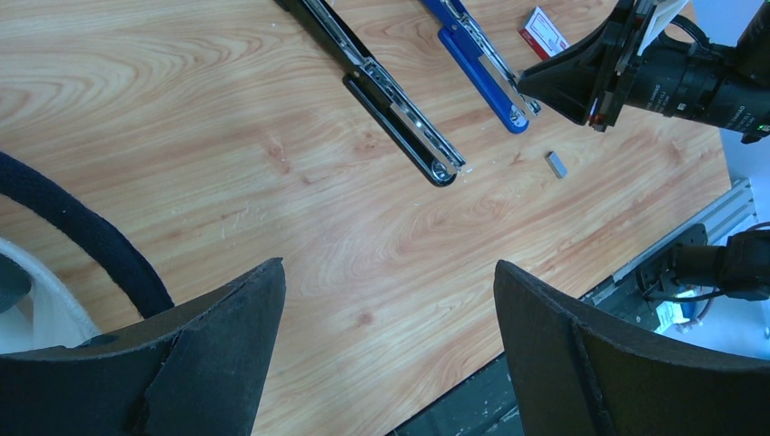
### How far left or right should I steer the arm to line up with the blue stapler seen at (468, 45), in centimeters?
From here, 8.3 cm to the right.

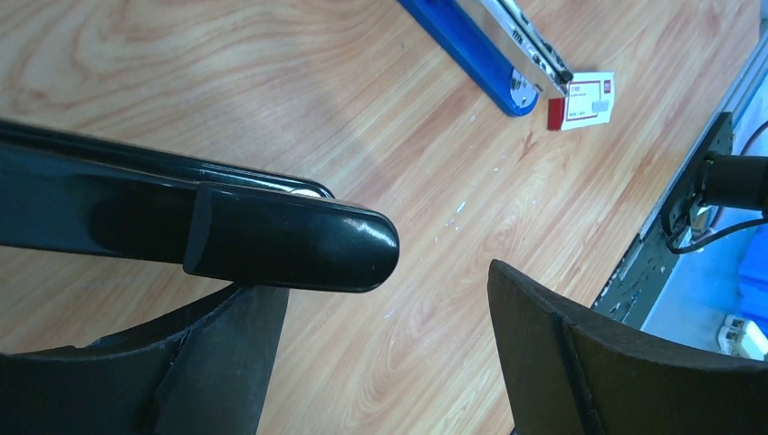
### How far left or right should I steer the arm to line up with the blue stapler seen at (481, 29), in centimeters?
From here, 4.8 cm to the right.

